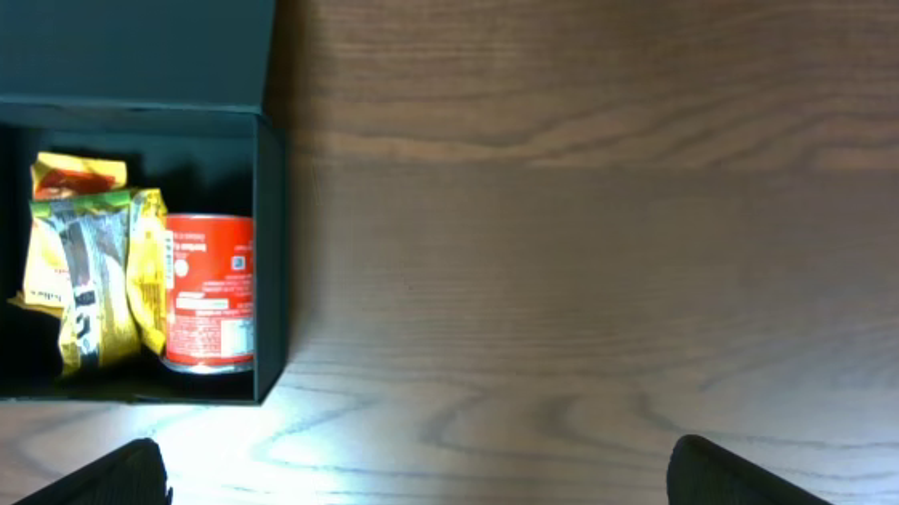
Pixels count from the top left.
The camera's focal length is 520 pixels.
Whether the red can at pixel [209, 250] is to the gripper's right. no
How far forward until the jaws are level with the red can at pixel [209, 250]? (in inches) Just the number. 9.3
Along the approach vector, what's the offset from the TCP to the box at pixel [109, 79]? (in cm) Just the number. 24.9
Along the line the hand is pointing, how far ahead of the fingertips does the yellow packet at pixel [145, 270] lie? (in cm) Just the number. 25.1
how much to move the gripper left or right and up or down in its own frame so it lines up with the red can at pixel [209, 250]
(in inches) left: 5.1, down: 1.8
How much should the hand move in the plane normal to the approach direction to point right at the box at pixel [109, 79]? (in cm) left: 17.5, up: 5.6
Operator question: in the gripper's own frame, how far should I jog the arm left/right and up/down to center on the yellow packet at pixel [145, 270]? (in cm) left: 18.0, down: 6.5
